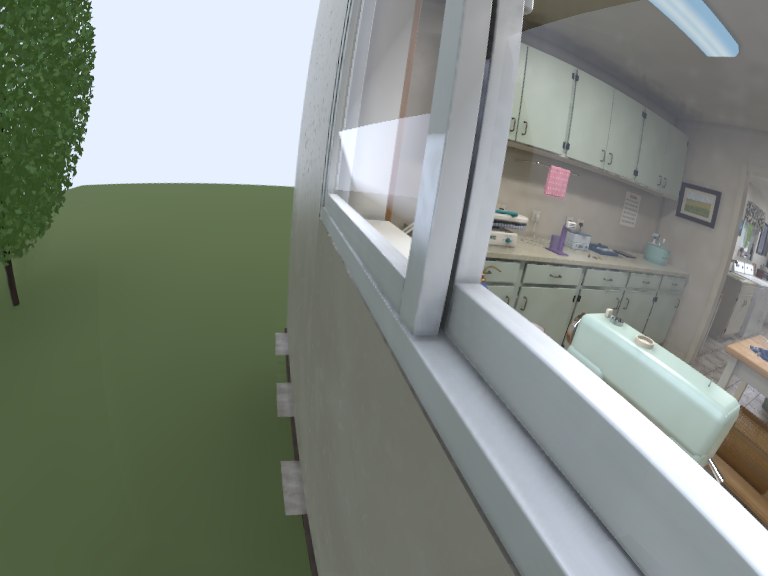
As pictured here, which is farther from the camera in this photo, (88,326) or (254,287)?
(254,287)

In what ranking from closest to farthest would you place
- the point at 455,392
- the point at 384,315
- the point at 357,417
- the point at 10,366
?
the point at 455,392 → the point at 384,315 → the point at 357,417 → the point at 10,366

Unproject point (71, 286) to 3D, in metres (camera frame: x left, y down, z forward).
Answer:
(3.745, -0.018, 3.236)

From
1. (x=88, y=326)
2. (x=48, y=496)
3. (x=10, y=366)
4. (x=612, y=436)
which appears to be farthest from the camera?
(x=88, y=326)

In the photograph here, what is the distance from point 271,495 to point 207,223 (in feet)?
21.093

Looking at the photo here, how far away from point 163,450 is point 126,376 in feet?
2.788

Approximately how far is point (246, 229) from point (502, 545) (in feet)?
23.336

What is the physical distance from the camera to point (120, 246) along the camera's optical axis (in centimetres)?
477.8

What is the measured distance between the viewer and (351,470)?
447 mm

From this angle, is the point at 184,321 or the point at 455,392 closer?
the point at 455,392

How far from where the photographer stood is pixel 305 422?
3.698ft

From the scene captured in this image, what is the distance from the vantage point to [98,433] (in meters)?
1.605

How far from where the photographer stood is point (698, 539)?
0.071m

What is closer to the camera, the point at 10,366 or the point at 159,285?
the point at 10,366

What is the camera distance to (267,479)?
66.02 inches

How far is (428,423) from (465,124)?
198mm

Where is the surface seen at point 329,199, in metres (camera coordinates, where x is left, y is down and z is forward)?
(0.110, -0.179, 0.715)

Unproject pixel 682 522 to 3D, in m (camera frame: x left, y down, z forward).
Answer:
(-0.107, 0.084, 0.080)

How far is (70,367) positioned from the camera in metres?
2.042

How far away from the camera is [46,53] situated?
1.868m

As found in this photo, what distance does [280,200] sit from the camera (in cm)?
1042.9

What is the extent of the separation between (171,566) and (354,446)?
147.4cm

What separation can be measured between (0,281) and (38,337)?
2148mm
